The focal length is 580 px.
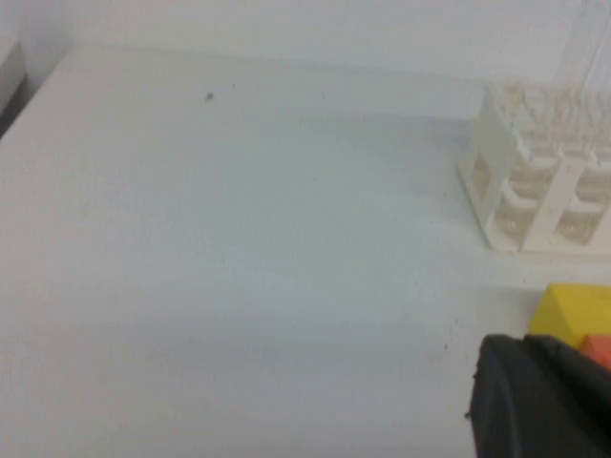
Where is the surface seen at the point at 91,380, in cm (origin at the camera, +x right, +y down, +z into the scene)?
(-9.9, 6.9, 27.8)

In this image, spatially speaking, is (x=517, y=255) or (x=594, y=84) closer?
(x=517, y=255)

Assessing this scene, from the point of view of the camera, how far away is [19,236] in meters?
0.360

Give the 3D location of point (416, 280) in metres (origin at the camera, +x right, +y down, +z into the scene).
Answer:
(0.071, 0.026, 0.349)

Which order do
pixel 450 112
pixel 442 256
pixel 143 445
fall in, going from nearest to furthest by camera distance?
1. pixel 143 445
2. pixel 442 256
3. pixel 450 112

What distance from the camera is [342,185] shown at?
0.431 m

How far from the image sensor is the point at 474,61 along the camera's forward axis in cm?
59.3

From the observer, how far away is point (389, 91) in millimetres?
567

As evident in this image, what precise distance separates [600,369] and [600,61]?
577 millimetres

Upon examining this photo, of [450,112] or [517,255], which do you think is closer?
[517,255]

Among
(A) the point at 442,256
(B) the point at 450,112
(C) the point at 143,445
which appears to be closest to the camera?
(C) the point at 143,445

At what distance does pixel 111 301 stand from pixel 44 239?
0.237 ft

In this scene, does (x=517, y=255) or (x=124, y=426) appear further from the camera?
(x=517, y=255)

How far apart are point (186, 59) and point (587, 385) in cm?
58.3

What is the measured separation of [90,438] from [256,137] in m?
0.291

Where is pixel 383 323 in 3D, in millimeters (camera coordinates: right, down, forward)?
(46, 48, 318)

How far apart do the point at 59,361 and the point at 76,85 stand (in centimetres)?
34.2

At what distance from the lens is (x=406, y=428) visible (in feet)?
0.873

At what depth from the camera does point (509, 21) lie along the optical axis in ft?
1.857

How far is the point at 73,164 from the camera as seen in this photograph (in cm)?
43.1

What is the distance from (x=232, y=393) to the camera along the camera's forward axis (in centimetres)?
27.8

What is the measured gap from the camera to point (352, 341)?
307 millimetres

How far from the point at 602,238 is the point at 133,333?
0.296 metres
